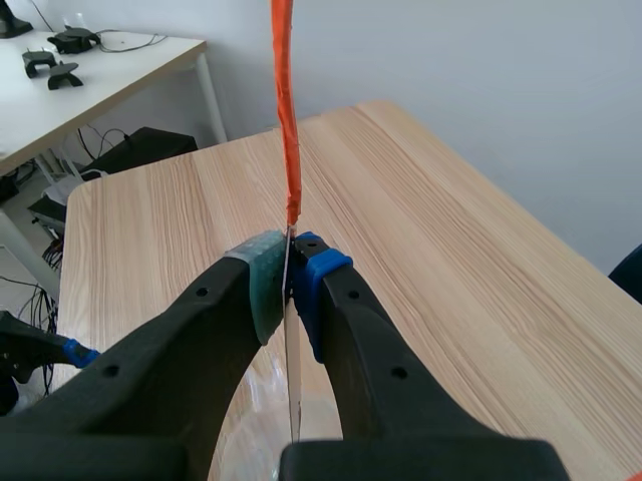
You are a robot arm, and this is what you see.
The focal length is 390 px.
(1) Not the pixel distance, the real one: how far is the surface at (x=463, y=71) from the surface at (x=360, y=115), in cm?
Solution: 25.8 cm
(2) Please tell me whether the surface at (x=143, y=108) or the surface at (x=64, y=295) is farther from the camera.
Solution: the surface at (x=143, y=108)
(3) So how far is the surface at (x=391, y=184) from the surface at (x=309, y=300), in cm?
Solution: 51.4 cm
